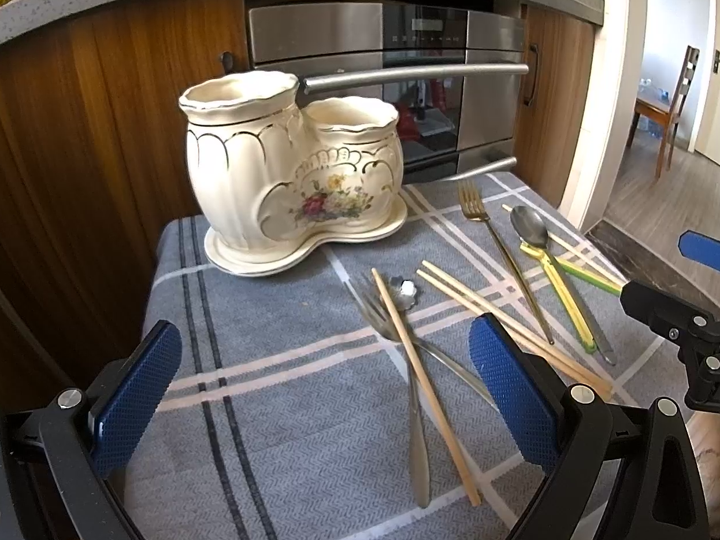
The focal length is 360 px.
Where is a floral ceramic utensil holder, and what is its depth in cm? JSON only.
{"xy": [285, 180], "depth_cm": 23.4}
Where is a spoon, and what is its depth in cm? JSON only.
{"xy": [529, 224], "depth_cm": 28.9}
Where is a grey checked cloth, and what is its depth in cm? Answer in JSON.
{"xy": [268, 467], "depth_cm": 16.1}
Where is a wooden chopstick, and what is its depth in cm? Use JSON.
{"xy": [384, 295], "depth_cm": 25.7}
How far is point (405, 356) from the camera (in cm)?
22.2
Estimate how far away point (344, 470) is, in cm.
15.9
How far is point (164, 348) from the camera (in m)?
0.09
